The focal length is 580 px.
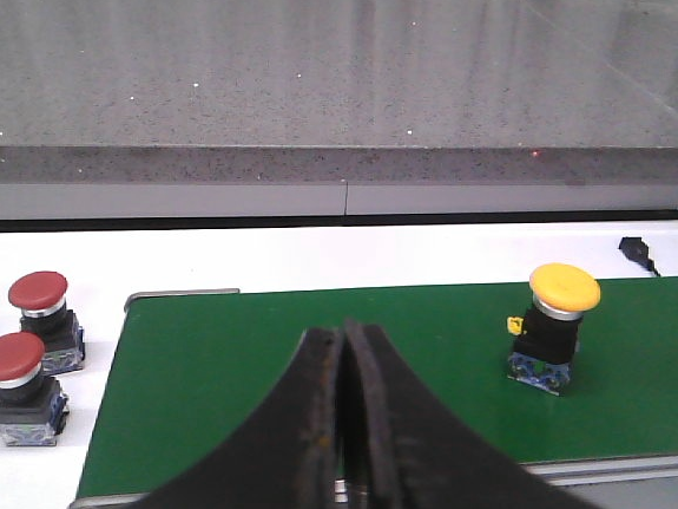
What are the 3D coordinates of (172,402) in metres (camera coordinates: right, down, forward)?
(-0.097, 0.086, 0.345)

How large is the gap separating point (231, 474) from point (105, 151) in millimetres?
535

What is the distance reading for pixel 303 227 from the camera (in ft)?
2.022

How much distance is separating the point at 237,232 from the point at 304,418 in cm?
53.5

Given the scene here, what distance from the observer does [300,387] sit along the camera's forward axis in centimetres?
8.6

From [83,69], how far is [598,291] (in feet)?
2.024

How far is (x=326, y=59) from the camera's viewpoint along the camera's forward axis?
2.477 feet

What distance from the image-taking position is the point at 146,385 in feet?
1.160

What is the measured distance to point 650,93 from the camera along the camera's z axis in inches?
27.58

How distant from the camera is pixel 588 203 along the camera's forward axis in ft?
2.055

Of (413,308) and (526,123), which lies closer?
(413,308)

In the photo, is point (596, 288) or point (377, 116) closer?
point (596, 288)

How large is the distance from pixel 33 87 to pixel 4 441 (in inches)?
15.96

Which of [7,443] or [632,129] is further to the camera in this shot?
[632,129]

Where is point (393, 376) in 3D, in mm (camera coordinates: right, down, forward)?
(8, 19, 90)

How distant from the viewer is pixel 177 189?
1.901ft

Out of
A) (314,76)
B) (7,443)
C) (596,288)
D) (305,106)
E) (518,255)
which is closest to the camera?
(596,288)

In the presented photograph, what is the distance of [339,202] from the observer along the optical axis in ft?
1.996

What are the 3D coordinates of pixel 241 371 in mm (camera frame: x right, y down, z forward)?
(-61, 73, 365)

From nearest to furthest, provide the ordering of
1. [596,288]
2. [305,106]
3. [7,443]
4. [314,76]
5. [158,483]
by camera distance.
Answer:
[158,483] < [596,288] < [7,443] < [305,106] < [314,76]

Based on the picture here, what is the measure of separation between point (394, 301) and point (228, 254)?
213mm

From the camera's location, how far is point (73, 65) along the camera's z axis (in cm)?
69.3

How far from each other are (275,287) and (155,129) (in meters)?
0.199
